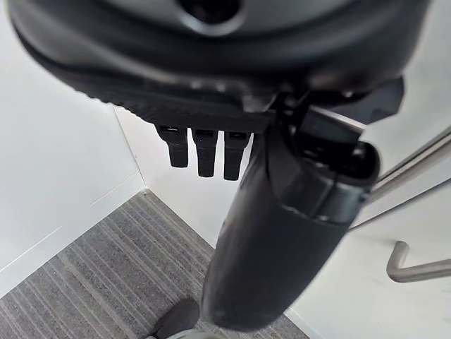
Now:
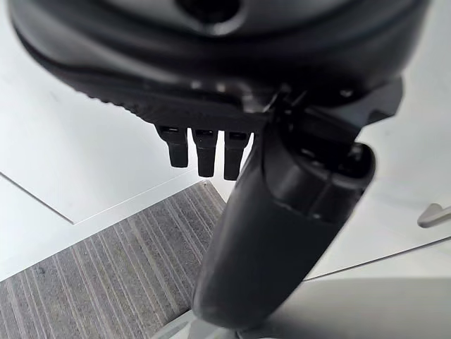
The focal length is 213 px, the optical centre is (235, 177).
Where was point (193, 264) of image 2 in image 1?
[146, 286]
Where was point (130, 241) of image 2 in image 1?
[67, 280]
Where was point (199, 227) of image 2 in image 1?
[146, 243]
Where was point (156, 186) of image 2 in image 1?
[82, 212]
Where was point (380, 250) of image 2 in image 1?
hidden
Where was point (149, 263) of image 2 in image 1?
[94, 299]
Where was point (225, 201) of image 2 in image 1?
[171, 208]
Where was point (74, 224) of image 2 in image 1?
out of view
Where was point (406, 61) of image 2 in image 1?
on the gripper
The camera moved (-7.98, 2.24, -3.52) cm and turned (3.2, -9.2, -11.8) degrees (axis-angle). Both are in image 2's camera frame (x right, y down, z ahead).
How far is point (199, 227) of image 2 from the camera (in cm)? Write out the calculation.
In image 1: (146, 243)
Lens distortion: small
Corrected for the turn = (146, 243) rotated by (-3.2, 9.2, 11.8) degrees = (171, 237)
Parallax in x = 171 - 199 = -28 px
Pixels from centre = 171 - 235 = -64 px
Depth = (focal length * move right - pixels from centre * move ahead) / parallax = (213 * (-7.98) - (-64) * (-3.52)) / (-28) = (-1699.74 - 225.28) / (-28) = -1925.02 / (-28) = 68.8 cm
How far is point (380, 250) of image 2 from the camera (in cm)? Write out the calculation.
In image 1: hidden, so can't triangulate
Estimated depth: about 26.0 cm
